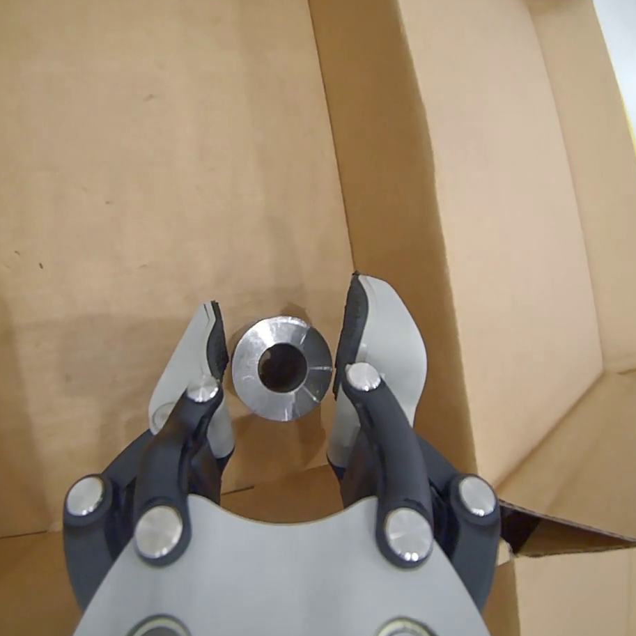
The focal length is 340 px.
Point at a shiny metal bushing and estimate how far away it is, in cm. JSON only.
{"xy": [311, 370], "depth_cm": 11.8}
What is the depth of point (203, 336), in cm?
10.6
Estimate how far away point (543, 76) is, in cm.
23.4
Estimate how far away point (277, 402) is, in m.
0.115
